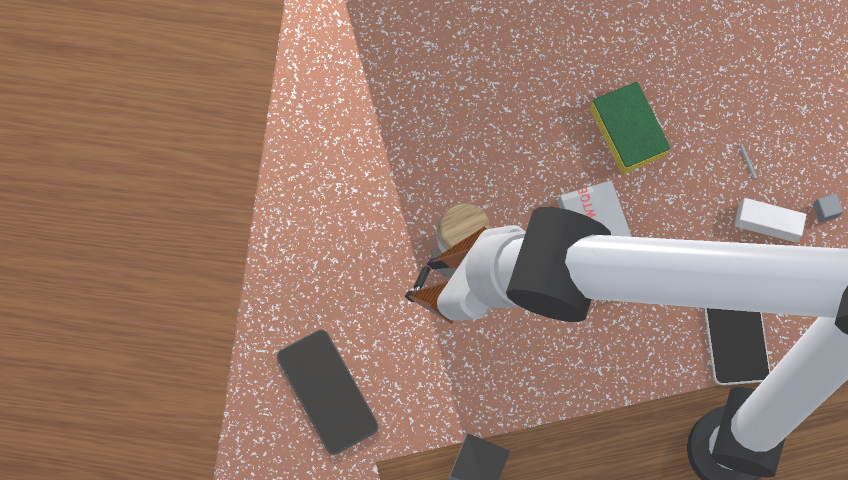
[request] So how far is the cube located at (828, 207) from the block located at (770, 220), in feet?
[reply] 0.3
[request] What distance is the phone located at (327, 392) from the camera at, in feet?
[reply] 7.7
[request] Find the real distance, not the image one, between the sponge located at (629, 127) and the phone located at (327, 392). Report lengths in feet.
[reply] 1.7
[request] Depth reading at the block located at (770, 220), in feet?
[reply] 7.9
[request] is the point at (739, 323) nearer to camera compared to the point at (821, 288)
Yes or no?
[reply] no
[request] I'd like the distance from the camera to the point at (720, 354). Report lengths in feet.
[reply] 7.8
[request] Distance, the point at (789, 233) to the point at (739, 323), in feet?
[reply] 0.4
[request] The point at (749, 366) is how far from the point at (735, 421), in feet?
[reply] 0.7
